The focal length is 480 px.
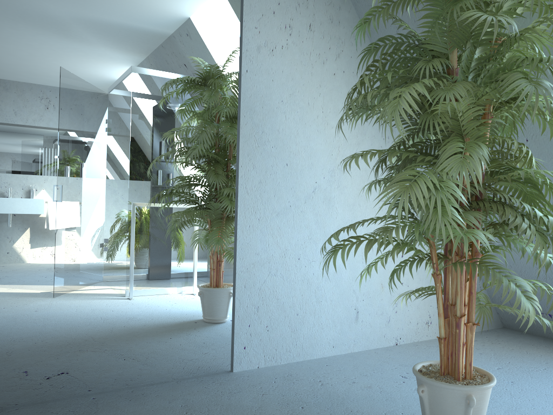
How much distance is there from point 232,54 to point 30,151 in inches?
42.0

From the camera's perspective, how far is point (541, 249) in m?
1.48

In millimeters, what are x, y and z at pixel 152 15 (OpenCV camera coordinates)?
(-578, -891, 2222)

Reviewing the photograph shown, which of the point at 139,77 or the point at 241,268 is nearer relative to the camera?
the point at 139,77

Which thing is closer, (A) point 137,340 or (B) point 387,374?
(A) point 137,340

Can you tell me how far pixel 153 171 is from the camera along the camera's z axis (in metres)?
2.23

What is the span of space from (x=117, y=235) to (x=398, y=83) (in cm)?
136

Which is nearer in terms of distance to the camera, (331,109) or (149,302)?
(149,302)

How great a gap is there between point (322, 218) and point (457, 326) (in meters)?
1.16

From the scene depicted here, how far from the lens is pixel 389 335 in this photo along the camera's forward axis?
118 inches

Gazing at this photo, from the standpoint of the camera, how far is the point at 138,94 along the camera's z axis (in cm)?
219

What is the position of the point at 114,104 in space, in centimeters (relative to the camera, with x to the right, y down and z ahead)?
(-72, -46, 214)

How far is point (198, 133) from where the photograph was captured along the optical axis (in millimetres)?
2345

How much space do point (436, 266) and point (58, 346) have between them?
1576mm

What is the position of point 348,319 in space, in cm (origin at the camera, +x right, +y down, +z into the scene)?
(42, 66, 282)

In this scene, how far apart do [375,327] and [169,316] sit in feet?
4.28

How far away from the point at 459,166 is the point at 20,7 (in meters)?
1.81

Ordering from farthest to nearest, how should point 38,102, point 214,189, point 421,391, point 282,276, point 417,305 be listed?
point 417,305 → point 282,276 → point 214,189 → point 38,102 → point 421,391

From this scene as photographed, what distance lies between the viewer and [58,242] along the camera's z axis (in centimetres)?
203

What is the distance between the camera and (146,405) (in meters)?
2.01

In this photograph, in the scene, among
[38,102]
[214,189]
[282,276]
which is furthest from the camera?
[282,276]

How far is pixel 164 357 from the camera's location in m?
2.27

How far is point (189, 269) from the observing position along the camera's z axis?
91.6 inches
